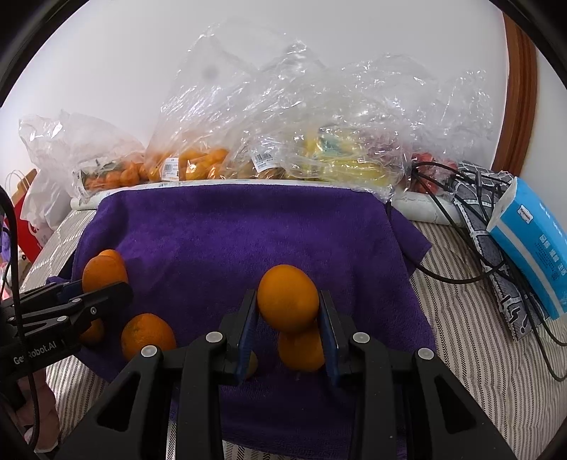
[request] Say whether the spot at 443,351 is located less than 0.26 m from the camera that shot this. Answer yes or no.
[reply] yes
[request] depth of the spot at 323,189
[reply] 207 mm
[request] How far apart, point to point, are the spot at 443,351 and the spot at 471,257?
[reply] 124 mm
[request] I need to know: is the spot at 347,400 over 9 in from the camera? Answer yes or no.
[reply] no
